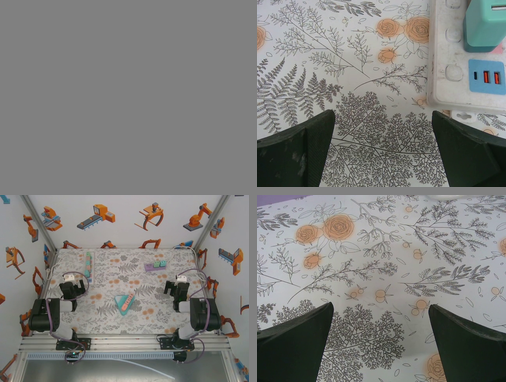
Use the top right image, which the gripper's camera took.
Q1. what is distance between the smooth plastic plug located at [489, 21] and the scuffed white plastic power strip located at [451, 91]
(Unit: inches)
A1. 2.4

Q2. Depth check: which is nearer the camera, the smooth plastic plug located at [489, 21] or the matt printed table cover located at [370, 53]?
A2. smooth plastic plug

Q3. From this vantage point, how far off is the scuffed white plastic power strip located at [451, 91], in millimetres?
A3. 146

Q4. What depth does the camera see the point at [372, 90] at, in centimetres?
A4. 18.0

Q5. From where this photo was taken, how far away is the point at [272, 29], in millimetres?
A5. 204

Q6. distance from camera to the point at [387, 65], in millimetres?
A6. 187

